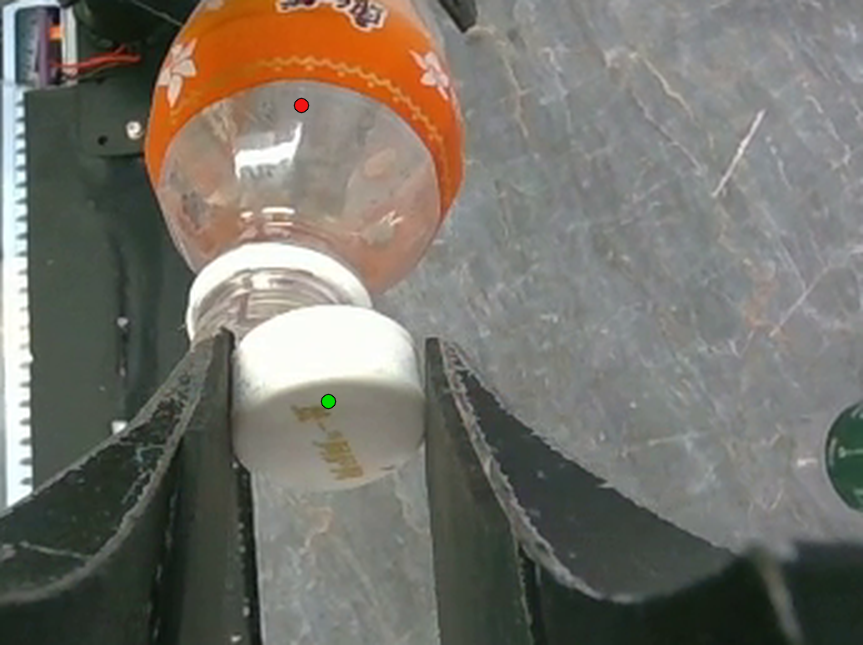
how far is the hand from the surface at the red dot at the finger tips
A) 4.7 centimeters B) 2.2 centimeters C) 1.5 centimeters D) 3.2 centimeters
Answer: A
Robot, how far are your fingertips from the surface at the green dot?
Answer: 1.5 centimeters.
